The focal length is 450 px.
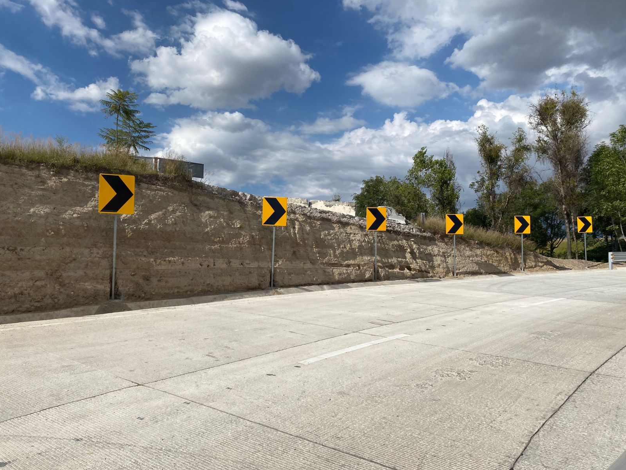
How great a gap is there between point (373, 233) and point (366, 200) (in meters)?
44.0

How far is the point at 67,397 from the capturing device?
4.41 metres

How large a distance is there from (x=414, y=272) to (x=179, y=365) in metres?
16.4

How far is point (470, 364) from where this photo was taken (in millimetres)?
5764

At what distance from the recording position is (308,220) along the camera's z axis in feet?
56.6

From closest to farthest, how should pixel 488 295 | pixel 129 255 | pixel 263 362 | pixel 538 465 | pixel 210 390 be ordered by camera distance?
1. pixel 538 465
2. pixel 210 390
3. pixel 263 362
4. pixel 129 255
5. pixel 488 295

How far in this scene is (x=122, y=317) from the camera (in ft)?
29.7

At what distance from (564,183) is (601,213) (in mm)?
4191

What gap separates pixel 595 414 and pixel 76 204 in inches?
443

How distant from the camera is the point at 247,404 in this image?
4.28 metres

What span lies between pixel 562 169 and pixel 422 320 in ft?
117

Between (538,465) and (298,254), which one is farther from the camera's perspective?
(298,254)

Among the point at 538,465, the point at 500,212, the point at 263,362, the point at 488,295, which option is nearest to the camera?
the point at 538,465

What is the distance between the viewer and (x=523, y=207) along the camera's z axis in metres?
51.7

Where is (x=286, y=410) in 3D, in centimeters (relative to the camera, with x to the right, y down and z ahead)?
(-25, 161, 416)

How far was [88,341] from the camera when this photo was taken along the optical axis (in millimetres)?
6854

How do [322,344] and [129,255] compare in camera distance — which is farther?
[129,255]

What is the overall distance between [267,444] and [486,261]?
24169 millimetres

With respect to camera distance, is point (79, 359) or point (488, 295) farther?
point (488, 295)

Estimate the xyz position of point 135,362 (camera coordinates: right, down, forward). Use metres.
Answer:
(-2.24, 1.60, 5.69)

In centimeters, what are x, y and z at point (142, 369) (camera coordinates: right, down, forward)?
(-204, 160, 538)

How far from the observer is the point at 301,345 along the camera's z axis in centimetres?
665

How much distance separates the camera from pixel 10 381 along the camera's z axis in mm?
4878
